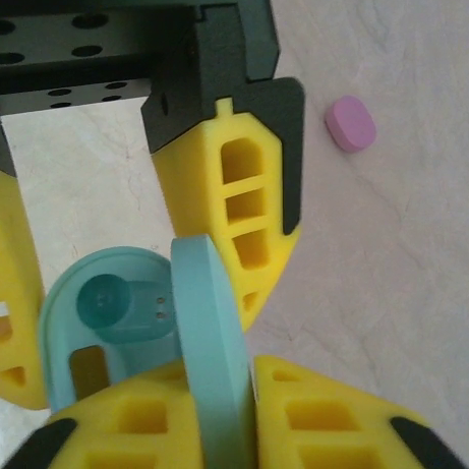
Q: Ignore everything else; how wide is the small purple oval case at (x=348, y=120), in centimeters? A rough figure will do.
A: roughly 5cm
